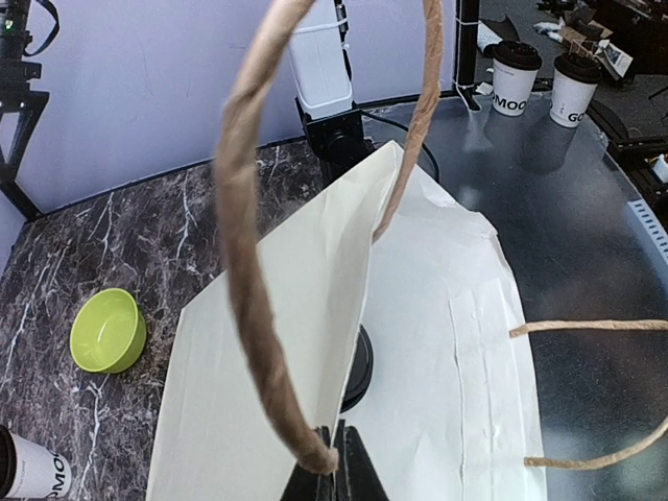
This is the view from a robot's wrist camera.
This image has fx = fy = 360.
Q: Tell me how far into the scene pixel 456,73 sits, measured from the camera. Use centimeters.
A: 58.0 centimeters.
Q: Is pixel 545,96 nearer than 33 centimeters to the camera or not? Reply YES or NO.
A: NO.
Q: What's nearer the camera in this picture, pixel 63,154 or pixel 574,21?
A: Pixel 63,154.
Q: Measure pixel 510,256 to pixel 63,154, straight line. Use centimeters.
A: 83.5 centimeters.
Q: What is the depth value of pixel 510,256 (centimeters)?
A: 39.8 centimeters.
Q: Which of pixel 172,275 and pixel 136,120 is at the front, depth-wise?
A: Pixel 172,275.
